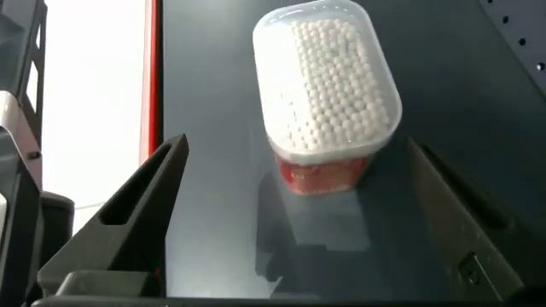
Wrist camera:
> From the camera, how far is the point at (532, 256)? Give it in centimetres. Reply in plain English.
Roughly 6.8 cm.
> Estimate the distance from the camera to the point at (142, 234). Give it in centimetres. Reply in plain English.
8.2 cm from the camera.
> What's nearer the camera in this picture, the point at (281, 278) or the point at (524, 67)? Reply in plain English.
The point at (281, 278) sits closer.
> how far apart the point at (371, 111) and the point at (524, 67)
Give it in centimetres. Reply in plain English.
Around 18.3 cm.
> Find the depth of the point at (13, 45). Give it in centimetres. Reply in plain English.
Approximately 40.8 cm.
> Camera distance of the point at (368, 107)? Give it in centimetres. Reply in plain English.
It's about 11.9 cm away.
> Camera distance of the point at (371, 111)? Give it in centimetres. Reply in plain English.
It's about 11.8 cm away.
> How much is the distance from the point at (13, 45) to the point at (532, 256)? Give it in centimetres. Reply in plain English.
Roughly 58.9 cm in a straight line.
